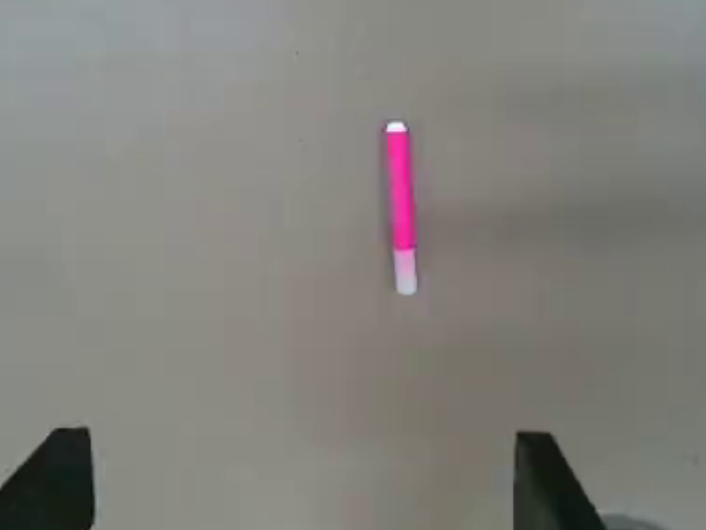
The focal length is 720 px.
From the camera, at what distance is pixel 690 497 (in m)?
0.629

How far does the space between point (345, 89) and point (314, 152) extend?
0.053 m

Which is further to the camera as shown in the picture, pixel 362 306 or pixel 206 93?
pixel 362 306

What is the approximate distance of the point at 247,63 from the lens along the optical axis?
1.714 ft

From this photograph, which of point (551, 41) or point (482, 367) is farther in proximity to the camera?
point (482, 367)

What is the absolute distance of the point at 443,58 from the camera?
52.1cm

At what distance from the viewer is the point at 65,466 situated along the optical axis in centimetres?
13.0

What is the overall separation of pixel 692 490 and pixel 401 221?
34.6cm

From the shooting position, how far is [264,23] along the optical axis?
514 millimetres

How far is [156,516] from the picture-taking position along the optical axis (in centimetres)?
63.5

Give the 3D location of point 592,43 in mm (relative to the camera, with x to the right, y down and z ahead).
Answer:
(176, -163, 518)

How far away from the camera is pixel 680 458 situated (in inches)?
24.33

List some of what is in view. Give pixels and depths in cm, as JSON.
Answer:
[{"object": "pink pen", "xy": [399, 208], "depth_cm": 54.6}]

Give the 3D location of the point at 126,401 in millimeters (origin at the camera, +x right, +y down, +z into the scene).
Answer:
(-187, 112, 603)

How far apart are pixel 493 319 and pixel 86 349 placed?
33.1 cm

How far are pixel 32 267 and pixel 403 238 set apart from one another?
0.966 feet

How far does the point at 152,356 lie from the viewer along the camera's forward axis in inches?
23.27
